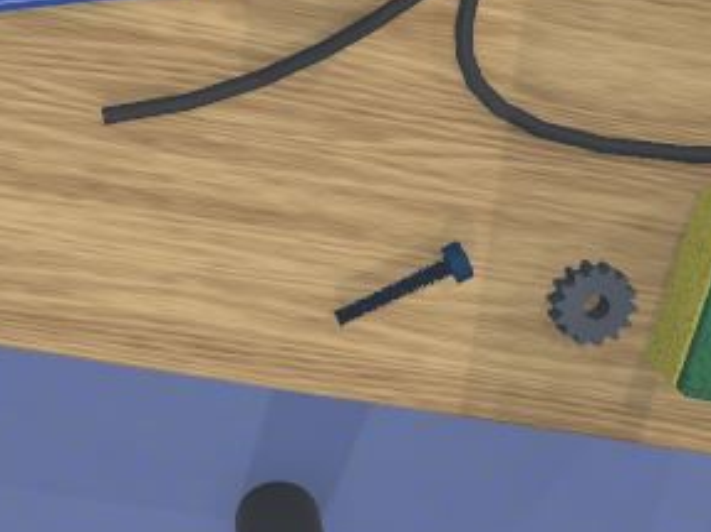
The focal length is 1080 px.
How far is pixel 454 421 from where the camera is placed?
44.21 inches

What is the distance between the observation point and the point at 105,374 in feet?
3.48

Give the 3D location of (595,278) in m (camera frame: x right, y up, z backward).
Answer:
(0.088, -0.005, -0.416)

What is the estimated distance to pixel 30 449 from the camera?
107.1 cm

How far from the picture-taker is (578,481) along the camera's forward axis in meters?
1.16

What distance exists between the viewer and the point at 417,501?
1142 millimetres

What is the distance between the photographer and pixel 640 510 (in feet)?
3.86

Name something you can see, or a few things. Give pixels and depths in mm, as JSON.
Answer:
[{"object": "bolt", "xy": [414, 283], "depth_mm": 409}, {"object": "gear", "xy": [605, 310], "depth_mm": 423}]

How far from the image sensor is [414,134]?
1.327 feet

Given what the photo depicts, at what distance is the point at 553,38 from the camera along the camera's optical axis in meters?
0.40
